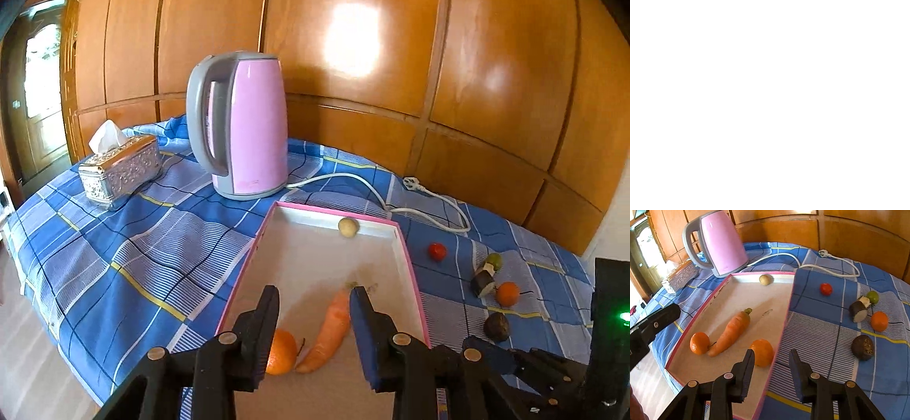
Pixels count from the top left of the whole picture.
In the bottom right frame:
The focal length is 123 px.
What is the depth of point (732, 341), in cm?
19.6
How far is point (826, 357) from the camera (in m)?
0.17
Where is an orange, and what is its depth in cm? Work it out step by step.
Location: (762, 353)
Endpoints: (758, 339), (767, 366)
Size in pixels = sqrt((767 - 758)^2 + (366 - 339)^2) = 28 px
Physical size ≈ 3.9 cm
Distance from the camera = focal length * physical size / size in pixels = 123 * 3.9 / 28 = 17.1 cm
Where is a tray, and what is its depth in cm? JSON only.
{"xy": [726, 284], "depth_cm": 31.6}
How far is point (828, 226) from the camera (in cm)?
30.6
